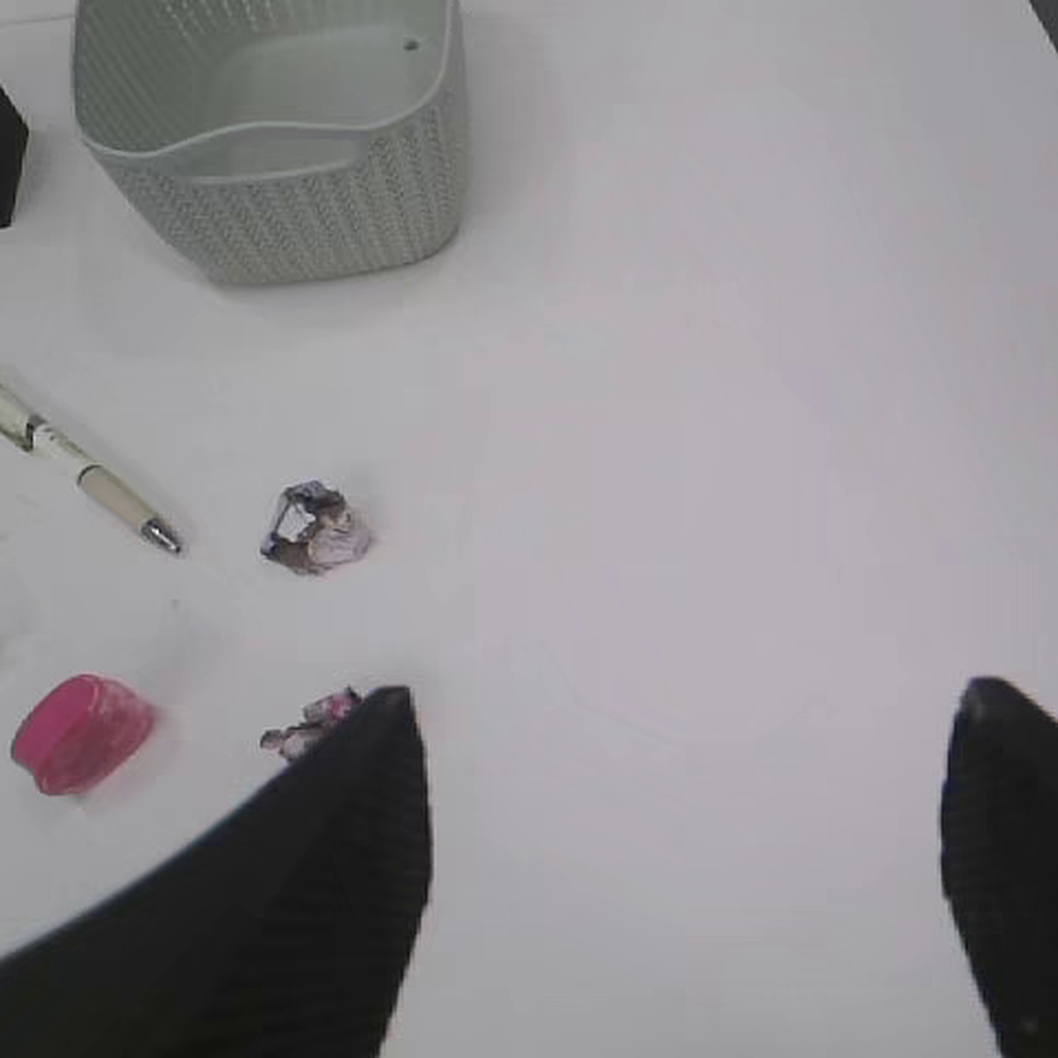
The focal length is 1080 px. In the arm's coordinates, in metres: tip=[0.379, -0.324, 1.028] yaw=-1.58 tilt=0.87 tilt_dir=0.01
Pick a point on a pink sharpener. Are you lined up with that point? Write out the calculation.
Pink sharpener: pixel (91, 721)
Going straight down, the gripper lands at: (683, 901)
Gap right in the image ≈ -0.196 m
Gap up in the image ≈ 0.057 m
Image right, in the arm's axes = (cos(yaw), sin(yaw)) = (cos(-1.58), sin(-1.58)) = (-0.009, -1.000)
Image up, in the arm's axes = (-sin(yaw), cos(yaw)) = (1.000, -0.009)
Move = gap right · image right + gap up · image up = -0.196 · (-0.009, -1.000) + 0.057 · (1.000, -0.009) = (0.059, 0.195) m
Goal = tip + move = (0.379, -0.324) + (0.059, 0.195) = (0.438, -0.129) m
Distance to move = √(0.059² + 0.195²) = 0.204 m
Lined up (within 0.02 m)? 0.204 ≥ 0.02, so no
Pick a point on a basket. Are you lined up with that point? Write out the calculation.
Basket: pixel (281, 133)
Going straight down, the gripper lands at: (683, 901)
Gap right in the image ≈ -0.149 m
Gap up in the image ≈ 0.271 m
Image right, in the arm's axes = (cos(yaw), sin(yaw)) = (cos(-1.58), sin(-1.58)) = (-0.009, -1.000)
Image up, in the arm's axes = (-sin(yaw), cos(yaw)) = (1.000, -0.009)
Move = gap right · image right + gap up · image up = -0.149 · (-0.009, -1.000) + 0.271 · (1.000, -0.009) = (0.272, 0.147) m
Goal = tip + move = (0.379, -0.324) + (0.272, 0.147) = (0.651, -0.177) m
Distance to move = √(0.272² + 0.147²) = 0.309 m
Lined up (within 0.02 m)? 0.309 ≥ 0.02, so no
